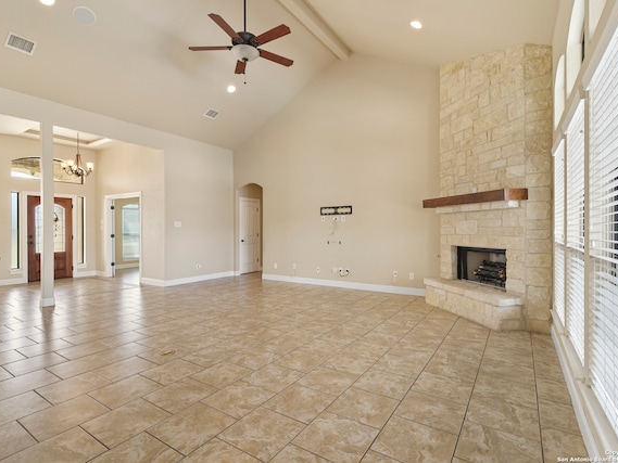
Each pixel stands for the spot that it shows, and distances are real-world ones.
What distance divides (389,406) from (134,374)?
6.86ft

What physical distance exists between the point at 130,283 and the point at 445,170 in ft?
22.7

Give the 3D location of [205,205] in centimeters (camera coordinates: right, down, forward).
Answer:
(-246, -62, 801)

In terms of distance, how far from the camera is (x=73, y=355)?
327 centimetres

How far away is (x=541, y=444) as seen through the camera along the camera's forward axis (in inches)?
76.8

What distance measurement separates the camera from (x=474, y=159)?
4805mm

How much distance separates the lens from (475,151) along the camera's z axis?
4.79 meters

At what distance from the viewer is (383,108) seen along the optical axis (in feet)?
20.8

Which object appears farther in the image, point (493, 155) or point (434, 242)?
point (434, 242)

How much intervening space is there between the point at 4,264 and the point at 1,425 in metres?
7.09

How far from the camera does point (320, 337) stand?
12.6 feet

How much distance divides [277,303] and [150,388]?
3080 millimetres

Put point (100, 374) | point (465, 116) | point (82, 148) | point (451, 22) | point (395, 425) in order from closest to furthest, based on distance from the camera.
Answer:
point (395, 425), point (100, 374), point (451, 22), point (465, 116), point (82, 148)

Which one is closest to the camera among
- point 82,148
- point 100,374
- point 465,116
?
point 100,374

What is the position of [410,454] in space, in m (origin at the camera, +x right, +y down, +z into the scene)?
(0.55, 1.22, 1.85)

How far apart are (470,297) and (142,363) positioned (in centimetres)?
389

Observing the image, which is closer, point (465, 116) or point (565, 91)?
point (565, 91)

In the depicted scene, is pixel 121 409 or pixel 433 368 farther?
pixel 433 368

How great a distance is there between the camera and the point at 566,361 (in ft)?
9.03

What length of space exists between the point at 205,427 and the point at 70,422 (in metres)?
0.88

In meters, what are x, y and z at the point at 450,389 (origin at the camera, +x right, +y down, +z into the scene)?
(1.07, 1.21, 2.59)

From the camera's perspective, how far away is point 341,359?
10.5 feet

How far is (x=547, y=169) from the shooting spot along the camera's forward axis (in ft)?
13.1
